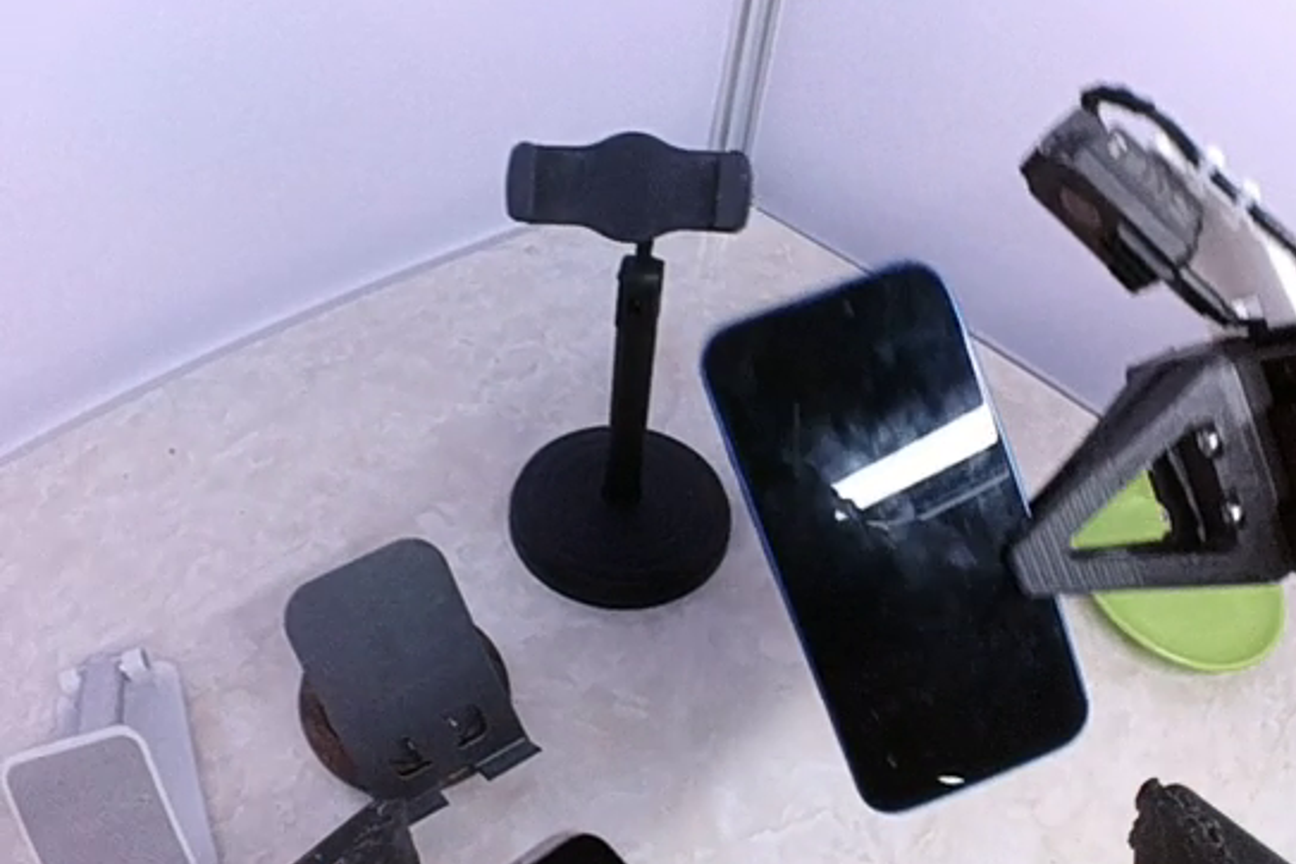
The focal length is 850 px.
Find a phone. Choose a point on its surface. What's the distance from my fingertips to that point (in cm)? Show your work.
Where the fingertips would meet: pixel (776, 850), depth ≈ 9.4 cm
Phone: pixel (850, 402), depth ≈ 21.9 cm
Ahead = object depth − fingertip depth = 21.9 − 9.4 = 12.5 cm
Right of the fingertips ≈ 2.1 cm
Down from the fingertips ≈ -5.9 cm
Distance = √(ahead² + right² + down²) = √(12.5² + 2.1² + (-5.9)²) = 14.0 cm
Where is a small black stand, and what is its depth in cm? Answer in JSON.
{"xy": [616, 509], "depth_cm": 40.9}
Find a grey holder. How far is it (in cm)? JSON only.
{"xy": [108, 803], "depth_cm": 21.0}
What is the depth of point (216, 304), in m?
0.467
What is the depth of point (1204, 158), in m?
0.202
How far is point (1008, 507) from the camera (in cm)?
22.1
